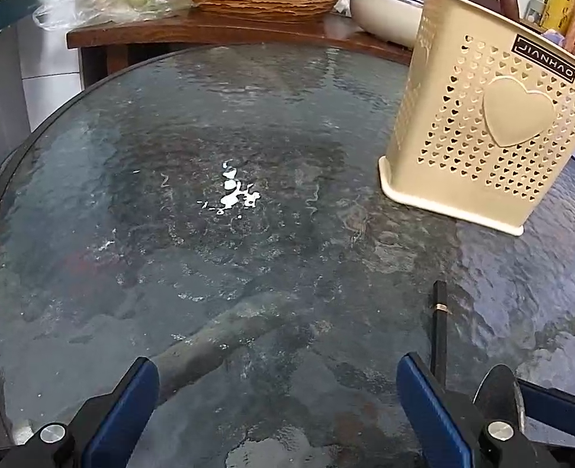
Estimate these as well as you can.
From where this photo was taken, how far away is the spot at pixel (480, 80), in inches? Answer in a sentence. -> Along the camera's viewing axis, the spot at pixel (480, 80) is 8in out.
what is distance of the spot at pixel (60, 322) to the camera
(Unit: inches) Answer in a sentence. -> The range from the camera to the spot at pixel (60, 322) is 6in.
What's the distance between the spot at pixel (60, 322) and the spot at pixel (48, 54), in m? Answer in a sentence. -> The spot at pixel (48, 54) lies at a distance from the spot at pixel (60, 322) of about 0.80m.
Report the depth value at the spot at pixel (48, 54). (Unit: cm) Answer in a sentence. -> Measured from the camera, the spot at pixel (48, 54) is 63cm away.
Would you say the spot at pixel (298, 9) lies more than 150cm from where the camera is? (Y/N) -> N
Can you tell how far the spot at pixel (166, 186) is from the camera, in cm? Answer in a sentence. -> The depth of the spot at pixel (166, 186) is 24cm.
